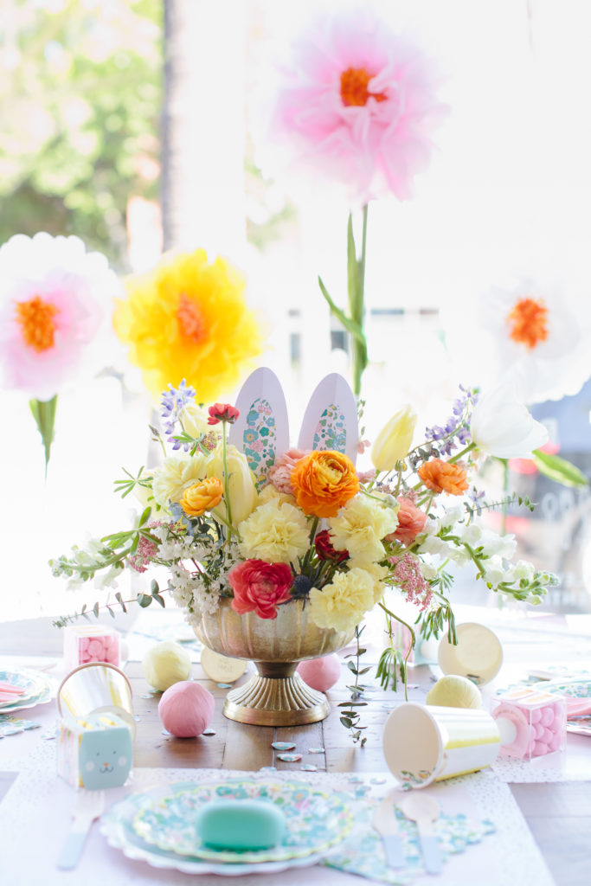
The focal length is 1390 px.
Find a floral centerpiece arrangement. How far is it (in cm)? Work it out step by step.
Location: (317, 515)
Opposite edges: (51, 564), (491, 504)
Size in the image = sqrt((491 - 51)**2 + (564 - 504)**2) = 444 px
Physical size ~ 44.0 cm
Depth = focal length * physical size / size in the image = 1390 * 44.0 / 444 = 137.7 cm
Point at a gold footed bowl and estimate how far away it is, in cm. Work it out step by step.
Location: (271, 662)
Opposite edges: (223, 598), (316, 722)
Size in the image = sqrt((316 - 223)**2 + (722 - 598)**2) = 155 px
Physical size ~ 15.5 cm
Depth = focal length * physical size / size in the image = 1390 * 15.5 / 155 = 139.0 cm
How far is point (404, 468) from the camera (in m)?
1.428
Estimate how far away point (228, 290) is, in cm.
172.0
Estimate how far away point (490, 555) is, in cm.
139.9
